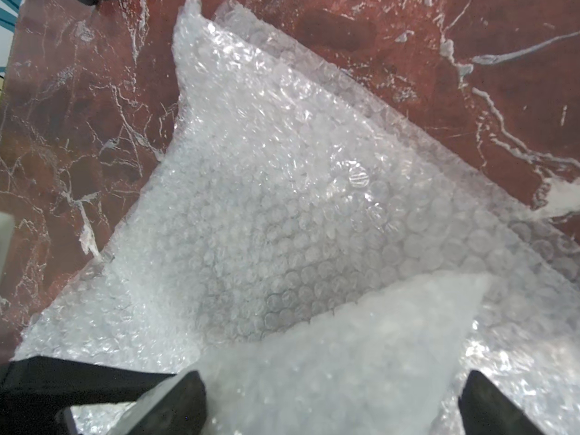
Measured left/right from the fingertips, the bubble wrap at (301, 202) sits 19mm left.
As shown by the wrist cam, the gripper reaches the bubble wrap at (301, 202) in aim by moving up.
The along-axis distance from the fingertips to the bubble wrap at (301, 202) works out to 98mm.
